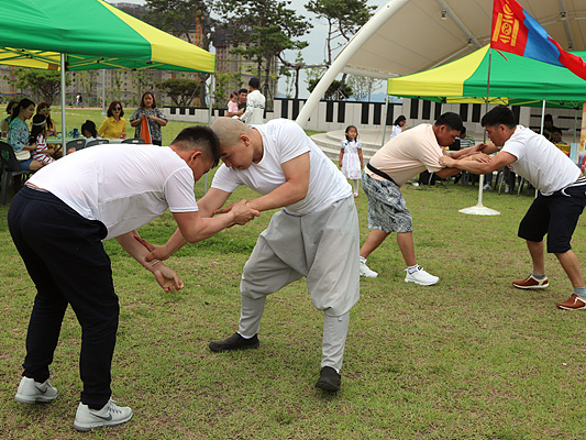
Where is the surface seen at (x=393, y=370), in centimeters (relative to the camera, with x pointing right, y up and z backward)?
(66, -100, -380)

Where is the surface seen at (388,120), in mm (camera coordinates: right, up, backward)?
(5061, 5265, -30282)

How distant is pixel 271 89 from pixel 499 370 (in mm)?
52610

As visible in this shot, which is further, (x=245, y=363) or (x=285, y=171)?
(x=245, y=363)

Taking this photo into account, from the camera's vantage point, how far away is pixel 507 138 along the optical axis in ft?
17.4

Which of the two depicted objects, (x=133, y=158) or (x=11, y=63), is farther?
(x=11, y=63)

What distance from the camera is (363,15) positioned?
1630 inches

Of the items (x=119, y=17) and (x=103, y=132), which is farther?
(x=103, y=132)

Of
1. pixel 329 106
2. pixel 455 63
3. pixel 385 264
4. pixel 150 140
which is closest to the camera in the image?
pixel 385 264

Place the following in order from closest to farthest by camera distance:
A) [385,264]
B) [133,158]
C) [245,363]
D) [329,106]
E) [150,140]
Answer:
[133,158] < [245,363] < [385,264] < [150,140] < [329,106]

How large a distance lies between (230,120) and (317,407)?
1684mm

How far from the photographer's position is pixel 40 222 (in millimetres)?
2554

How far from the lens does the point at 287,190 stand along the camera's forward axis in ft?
10.3

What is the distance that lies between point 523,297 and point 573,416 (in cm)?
241

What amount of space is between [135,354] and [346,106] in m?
27.8

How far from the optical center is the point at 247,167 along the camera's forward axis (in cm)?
323

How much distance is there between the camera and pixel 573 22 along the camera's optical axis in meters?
22.0

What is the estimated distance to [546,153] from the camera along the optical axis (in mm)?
5196

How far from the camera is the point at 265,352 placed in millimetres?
3983

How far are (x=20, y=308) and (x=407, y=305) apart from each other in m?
3.23

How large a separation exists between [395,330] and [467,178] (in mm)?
11777

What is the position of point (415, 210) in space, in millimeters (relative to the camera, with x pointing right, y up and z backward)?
(2226, 171, -10439)

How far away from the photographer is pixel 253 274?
12.2ft
